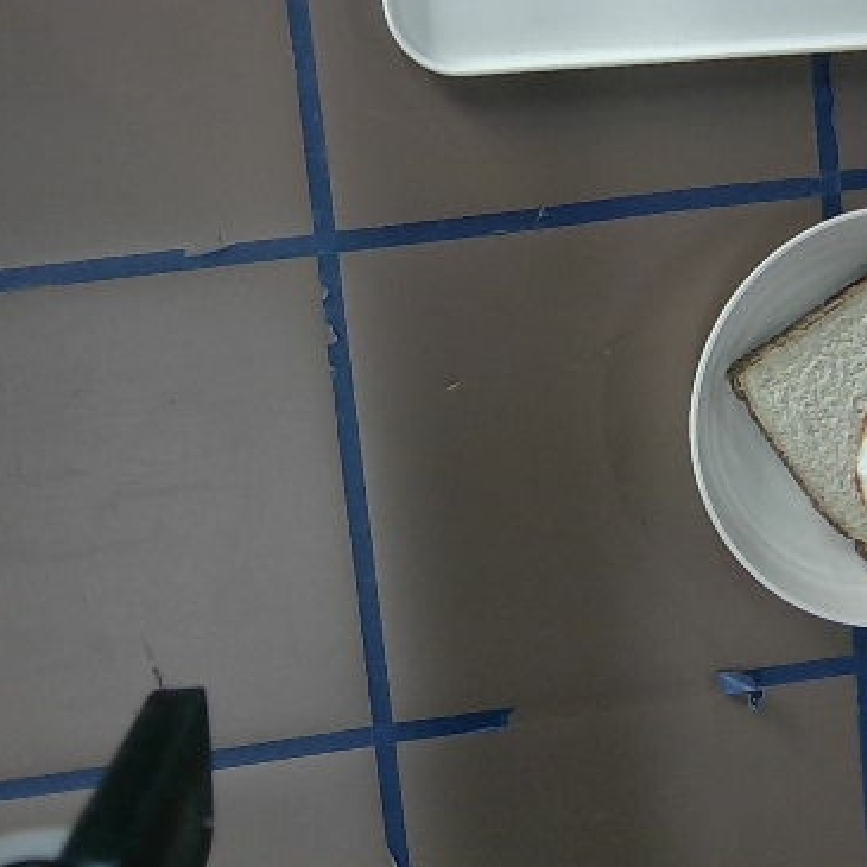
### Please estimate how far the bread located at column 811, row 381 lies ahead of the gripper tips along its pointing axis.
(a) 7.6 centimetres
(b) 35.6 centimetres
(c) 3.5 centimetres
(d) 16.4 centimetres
(b)

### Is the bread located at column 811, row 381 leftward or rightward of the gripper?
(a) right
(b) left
(a)

